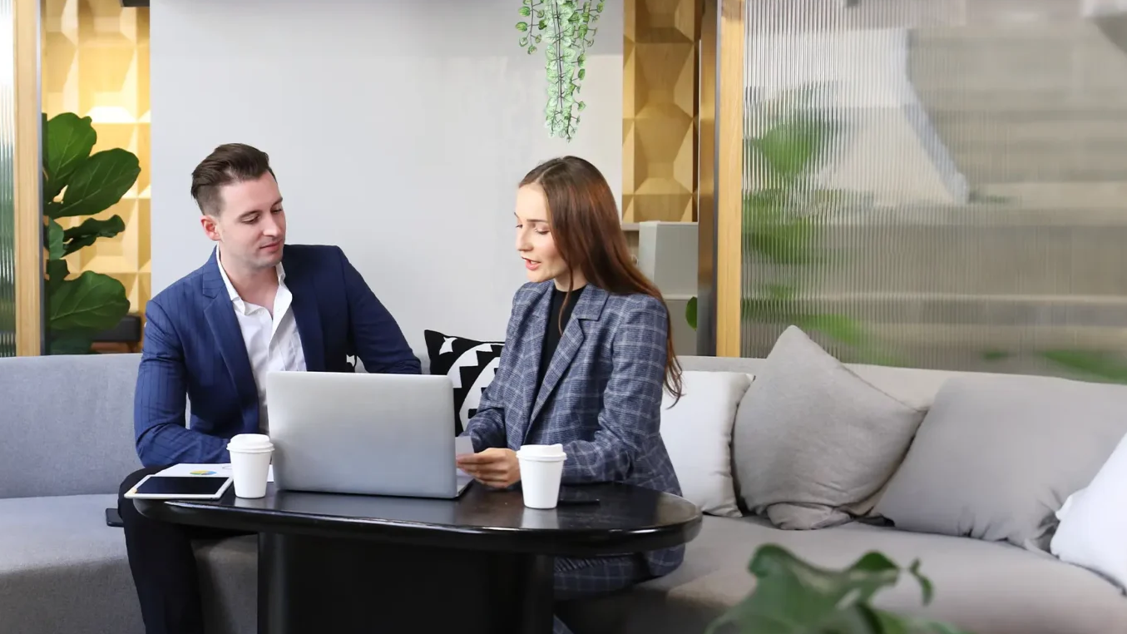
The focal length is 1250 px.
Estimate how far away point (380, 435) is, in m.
1.968
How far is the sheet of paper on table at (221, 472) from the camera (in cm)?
219.9
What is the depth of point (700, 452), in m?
2.969
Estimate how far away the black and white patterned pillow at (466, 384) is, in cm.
326.4
